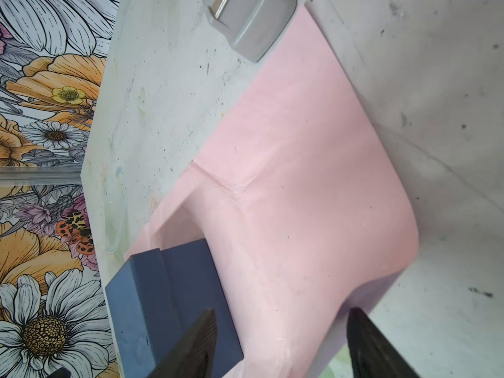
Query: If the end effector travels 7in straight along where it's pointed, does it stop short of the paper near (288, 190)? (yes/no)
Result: No
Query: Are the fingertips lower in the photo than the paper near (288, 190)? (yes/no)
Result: Yes
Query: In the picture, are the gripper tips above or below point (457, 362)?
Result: Above
